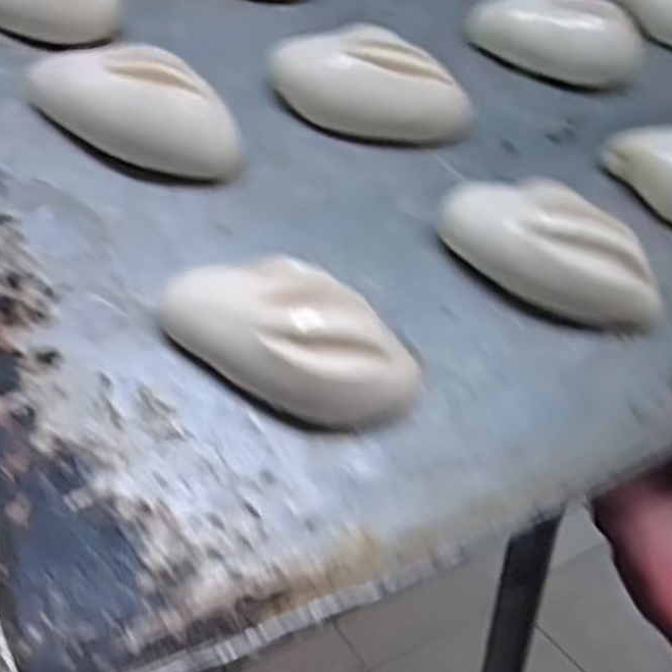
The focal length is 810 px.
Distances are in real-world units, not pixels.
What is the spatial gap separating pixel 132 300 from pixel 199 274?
0.027 metres

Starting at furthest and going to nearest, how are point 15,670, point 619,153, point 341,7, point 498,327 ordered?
point 341,7, point 619,153, point 498,327, point 15,670

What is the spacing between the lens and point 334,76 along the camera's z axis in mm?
297

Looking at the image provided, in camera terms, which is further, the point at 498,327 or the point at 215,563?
the point at 498,327

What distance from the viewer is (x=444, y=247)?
0.280 meters

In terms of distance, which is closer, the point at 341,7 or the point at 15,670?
the point at 15,670

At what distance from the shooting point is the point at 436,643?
159.6 centimetres

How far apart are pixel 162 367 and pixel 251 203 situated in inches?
3.04

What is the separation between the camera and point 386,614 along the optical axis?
159.9 centimetres

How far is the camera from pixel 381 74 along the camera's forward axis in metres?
0.296

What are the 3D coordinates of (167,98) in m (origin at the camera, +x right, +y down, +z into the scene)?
(-0.056, -0.079, 0.267)

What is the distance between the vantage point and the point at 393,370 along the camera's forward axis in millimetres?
227

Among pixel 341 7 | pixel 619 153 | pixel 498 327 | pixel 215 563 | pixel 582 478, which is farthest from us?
pixel 341 7

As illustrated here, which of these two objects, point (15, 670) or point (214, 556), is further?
point (214, 556)

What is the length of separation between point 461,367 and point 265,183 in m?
0.098

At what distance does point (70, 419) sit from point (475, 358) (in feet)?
0.408

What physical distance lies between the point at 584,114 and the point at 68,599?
278mm

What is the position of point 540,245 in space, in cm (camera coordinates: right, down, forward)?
(6.4, -2.8, 25.8)

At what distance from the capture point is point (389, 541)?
214mm

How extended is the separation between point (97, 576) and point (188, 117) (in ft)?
0.499

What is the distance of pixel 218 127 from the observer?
0.273 m

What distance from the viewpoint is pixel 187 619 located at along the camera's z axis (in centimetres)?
19.1

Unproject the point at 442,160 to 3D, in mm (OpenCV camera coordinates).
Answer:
(40, -66, 308)
